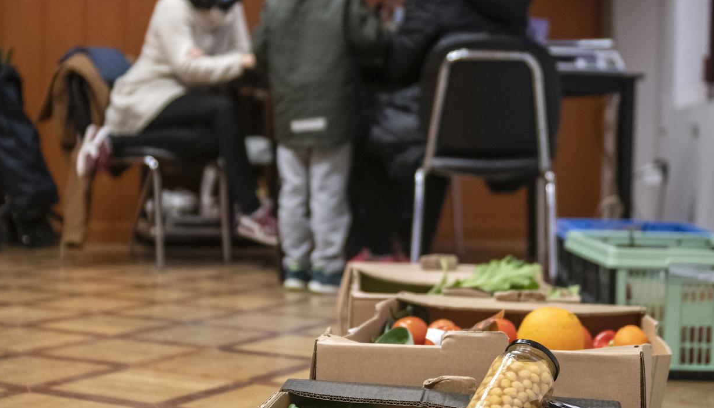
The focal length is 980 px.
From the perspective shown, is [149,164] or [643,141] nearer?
[149,164]

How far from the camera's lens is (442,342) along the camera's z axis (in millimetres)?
1185

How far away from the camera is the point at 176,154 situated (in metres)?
3.83

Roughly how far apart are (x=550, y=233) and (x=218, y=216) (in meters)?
2.16

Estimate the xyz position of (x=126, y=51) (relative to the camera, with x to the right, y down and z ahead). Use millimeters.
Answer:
(-1167, -775, 4920)

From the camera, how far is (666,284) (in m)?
2.06

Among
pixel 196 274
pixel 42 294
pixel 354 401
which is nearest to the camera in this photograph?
pixel 354 401

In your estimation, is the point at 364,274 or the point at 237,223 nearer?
the point at 364,274

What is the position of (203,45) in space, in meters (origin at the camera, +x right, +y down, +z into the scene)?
(-0.62, -0.64, 3.94)

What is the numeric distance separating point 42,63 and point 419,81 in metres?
2.43

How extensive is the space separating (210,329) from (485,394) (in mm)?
1652

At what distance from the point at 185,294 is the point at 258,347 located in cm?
95

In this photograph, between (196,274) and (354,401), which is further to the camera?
(196,274)

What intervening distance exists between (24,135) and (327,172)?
176 centimetres

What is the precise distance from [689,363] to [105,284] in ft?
6.79

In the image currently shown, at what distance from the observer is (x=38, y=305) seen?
2.90m

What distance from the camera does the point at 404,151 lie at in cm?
318

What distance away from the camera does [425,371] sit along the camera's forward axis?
1.19 meters

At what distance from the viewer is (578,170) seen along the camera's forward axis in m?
5.34

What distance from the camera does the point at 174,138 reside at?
3817mm

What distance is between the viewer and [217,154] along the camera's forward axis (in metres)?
3.89

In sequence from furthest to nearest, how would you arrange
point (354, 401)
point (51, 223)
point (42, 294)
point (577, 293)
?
point (51, 223)
point (42, 294)
point (577, 293)
point (354, 401)

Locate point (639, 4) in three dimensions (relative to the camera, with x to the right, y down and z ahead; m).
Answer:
(1.38, -0.98, 4.77)
